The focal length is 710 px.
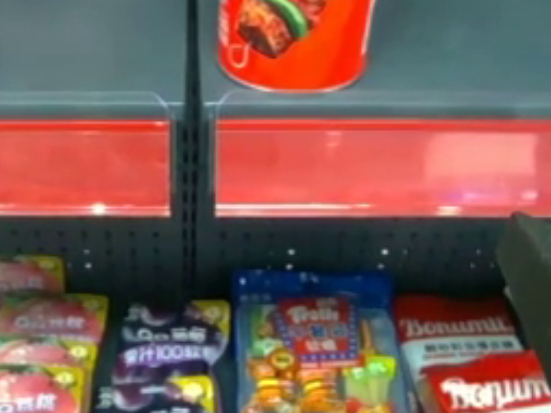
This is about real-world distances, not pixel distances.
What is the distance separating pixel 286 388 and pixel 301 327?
0.071 meters

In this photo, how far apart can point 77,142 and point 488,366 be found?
1.684 ft

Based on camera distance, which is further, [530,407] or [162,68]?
[530,407]

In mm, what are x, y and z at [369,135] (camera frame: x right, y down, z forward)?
(36, -27, 291)

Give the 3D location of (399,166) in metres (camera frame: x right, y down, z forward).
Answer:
(0.049, -0.015, 0.296)

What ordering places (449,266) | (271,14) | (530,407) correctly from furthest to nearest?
1. (449,266)
2. (530,407)
3. (271,14)

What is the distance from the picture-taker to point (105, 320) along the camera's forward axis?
0.696 metres

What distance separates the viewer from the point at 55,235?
0.699 meters

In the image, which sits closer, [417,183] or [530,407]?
[417,183]

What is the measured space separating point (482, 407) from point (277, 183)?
17.08 inches

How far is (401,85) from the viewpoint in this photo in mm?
315

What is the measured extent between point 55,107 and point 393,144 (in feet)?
0.447

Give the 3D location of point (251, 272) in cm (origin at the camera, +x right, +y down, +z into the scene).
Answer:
(-2.4, 7.0, 72.3)

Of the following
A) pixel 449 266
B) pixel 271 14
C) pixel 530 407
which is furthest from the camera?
pixel 449 266

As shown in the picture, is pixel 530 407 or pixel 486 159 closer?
pixel 486 159

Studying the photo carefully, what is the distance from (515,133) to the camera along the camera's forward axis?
0.299 m

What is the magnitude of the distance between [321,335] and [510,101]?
16.45 inches

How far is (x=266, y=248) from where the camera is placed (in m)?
0.733

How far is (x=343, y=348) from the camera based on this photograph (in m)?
0.675

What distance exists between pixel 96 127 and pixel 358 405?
437mm

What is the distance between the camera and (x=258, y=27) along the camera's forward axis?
29.3cm

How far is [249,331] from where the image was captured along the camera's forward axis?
0.676 m

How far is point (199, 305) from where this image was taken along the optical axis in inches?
28.16
